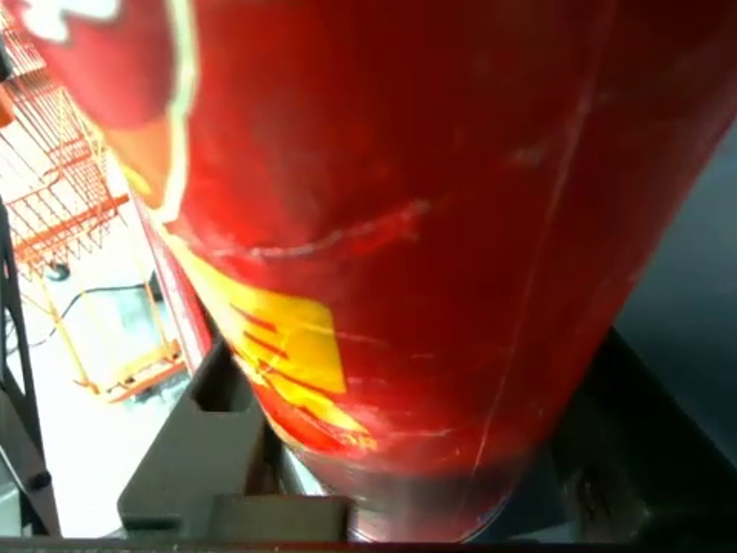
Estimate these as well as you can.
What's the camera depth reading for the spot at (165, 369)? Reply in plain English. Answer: The depth of the spot at (165, 369) is 1.250 m.
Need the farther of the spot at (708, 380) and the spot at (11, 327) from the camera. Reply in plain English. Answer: Given the spot at (708, 380) and the spot at (11, 327), the farther one from the lens is the spot at (11, 327).
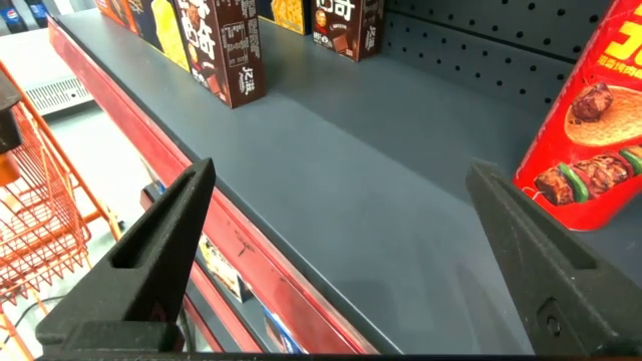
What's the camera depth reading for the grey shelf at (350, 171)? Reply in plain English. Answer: The depth of the grey shelf at (350, 171) is 0.288 m.
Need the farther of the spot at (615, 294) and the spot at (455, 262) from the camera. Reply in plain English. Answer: Given the spot at (615, 294) and the spot at (455, 262), the farther one from the lens is the spot at (455, 262).
